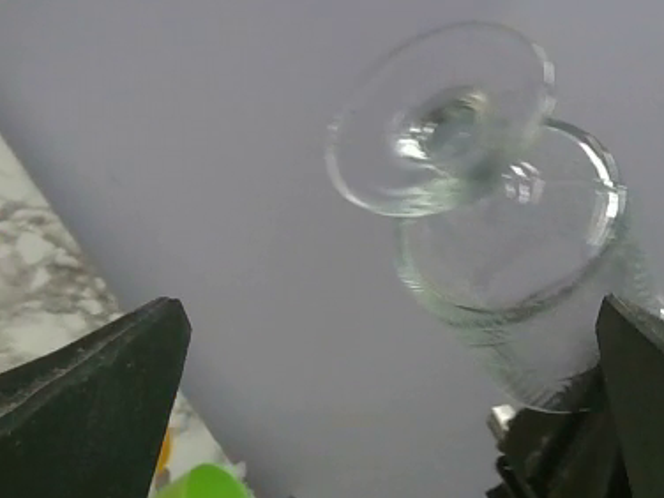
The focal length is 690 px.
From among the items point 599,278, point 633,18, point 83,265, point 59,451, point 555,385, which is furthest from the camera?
point 83,265

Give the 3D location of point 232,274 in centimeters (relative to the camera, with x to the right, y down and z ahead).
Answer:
(-12.7, 3.3, 92.4)

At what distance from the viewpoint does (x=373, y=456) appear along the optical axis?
91.9cm

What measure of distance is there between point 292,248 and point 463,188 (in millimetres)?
731

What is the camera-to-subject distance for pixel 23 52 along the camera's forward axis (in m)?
0.95

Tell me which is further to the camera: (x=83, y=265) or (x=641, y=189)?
(x=83, y=265)

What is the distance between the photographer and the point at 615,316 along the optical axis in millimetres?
131

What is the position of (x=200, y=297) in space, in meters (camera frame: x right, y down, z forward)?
(-0.170, 0.063, 0.943)

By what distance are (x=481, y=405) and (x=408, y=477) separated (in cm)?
14.5

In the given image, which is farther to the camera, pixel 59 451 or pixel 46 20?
pixel 46 20

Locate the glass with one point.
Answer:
[491,205]

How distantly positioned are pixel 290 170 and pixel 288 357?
245mm

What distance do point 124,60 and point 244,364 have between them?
0.42 metres

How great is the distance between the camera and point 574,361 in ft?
0.63

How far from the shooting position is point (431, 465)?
2.943ft

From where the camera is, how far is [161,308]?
14.3cm

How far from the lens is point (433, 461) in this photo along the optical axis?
35.24 inches

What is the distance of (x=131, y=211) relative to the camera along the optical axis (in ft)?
3.11
